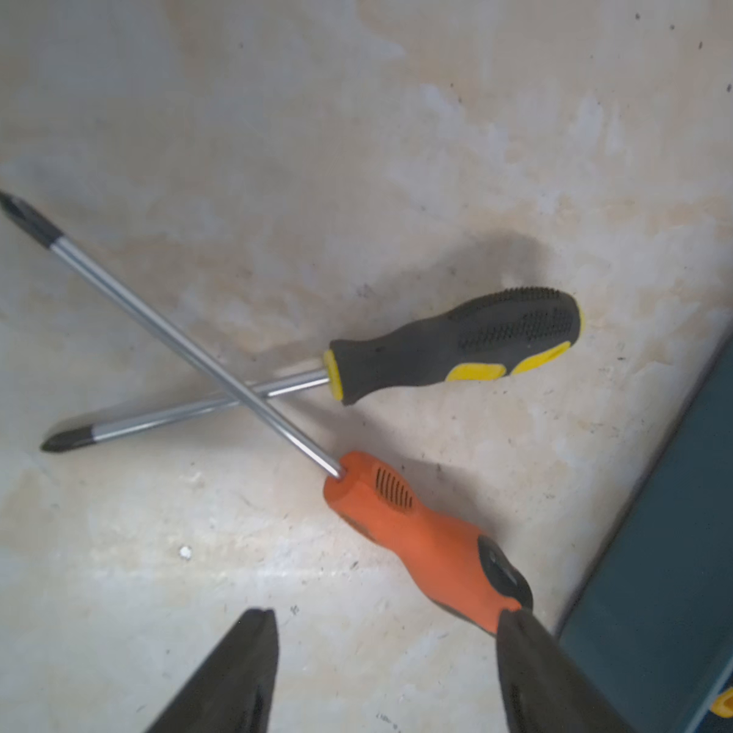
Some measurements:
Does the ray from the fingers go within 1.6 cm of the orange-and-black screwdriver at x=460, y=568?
No.
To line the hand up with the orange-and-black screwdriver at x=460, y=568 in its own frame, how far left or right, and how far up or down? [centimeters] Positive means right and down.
(2.9, 2.3)
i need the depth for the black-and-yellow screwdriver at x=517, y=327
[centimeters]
12.0
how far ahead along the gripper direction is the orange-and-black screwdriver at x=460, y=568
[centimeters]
3.3
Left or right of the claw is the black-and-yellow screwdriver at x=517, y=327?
right
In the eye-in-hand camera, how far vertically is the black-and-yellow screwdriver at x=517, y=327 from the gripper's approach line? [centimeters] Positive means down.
-4.8
